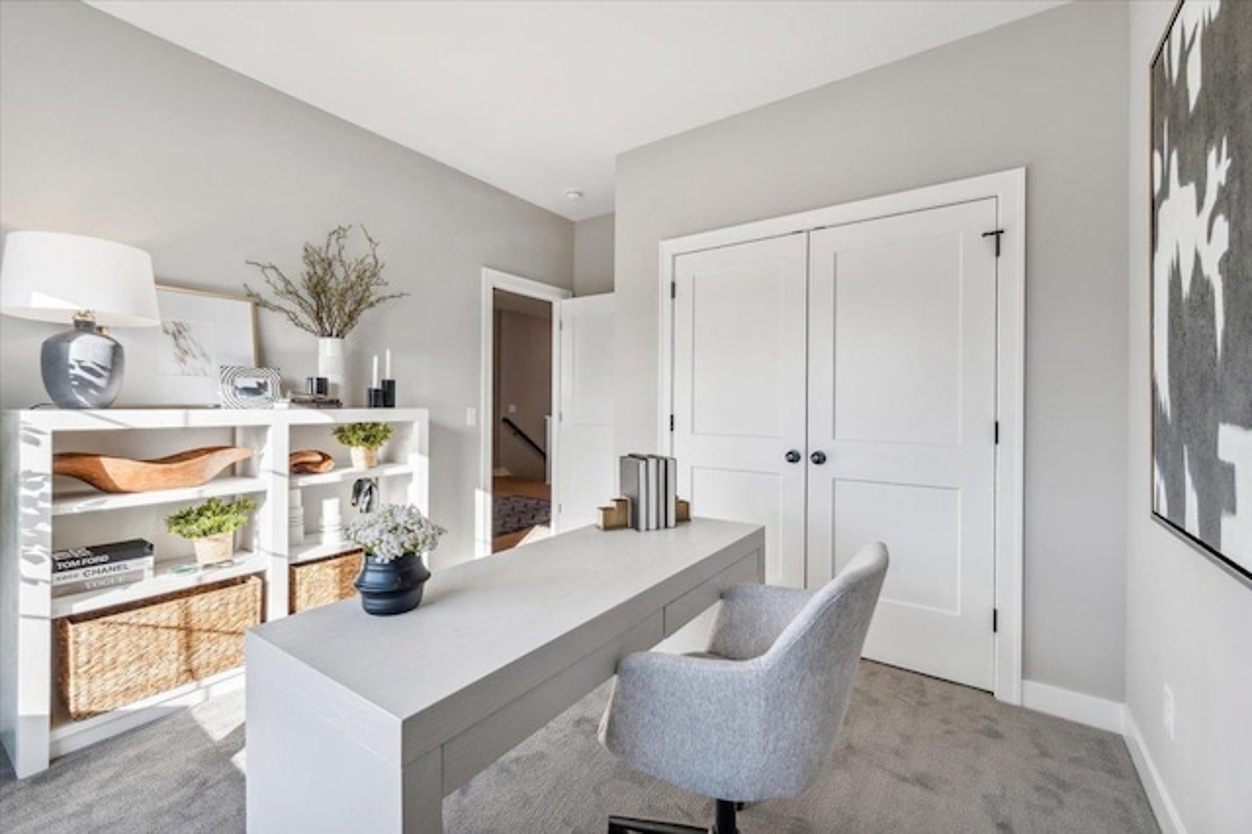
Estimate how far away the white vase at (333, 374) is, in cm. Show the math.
Endpoints: (330, 337), (331, 398)
True size ≈ 30.4 cm
Apparent size = sqrt((331 - 330)^2 + (398 - 337)^2) = 61 px
Focal length ≈ 560 px
Distance = focal length * true size / apparent size = 560 * 30.4 / 61 = 279.1 cm
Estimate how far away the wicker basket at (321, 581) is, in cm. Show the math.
Endpoints: (289, 586), (361, 568)
True size ≈ 34.0 cm
Apparent size = sqrt((361 - 289)^2 + (586 - 568)^2) = 74 px
Distance = focal length * true size / apparent size = 560 * 34.0 / 74 = 257.3 cm
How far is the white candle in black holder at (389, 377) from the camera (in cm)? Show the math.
Endpoints: (388, 348), (390, 407)
True size ≈ 31.8 cm
Apparent size = sqrt((390 - 388)^2 + (407 - 348)^2) = 59 px
Distance = focal length * true size / apparent size = 560 * 31.8 / 59 = 301.8 cm
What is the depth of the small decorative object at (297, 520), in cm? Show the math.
Endpoints: (295, 488), (297, 545)
True size ≈ 26.6 cm
Apparent size = sqrt((297 - 295)^2 + (545 - 488)^2) = 57 px
Distance = focal length * true size / apparent size = 560 * 26.6 / 57 = 261.3 cm
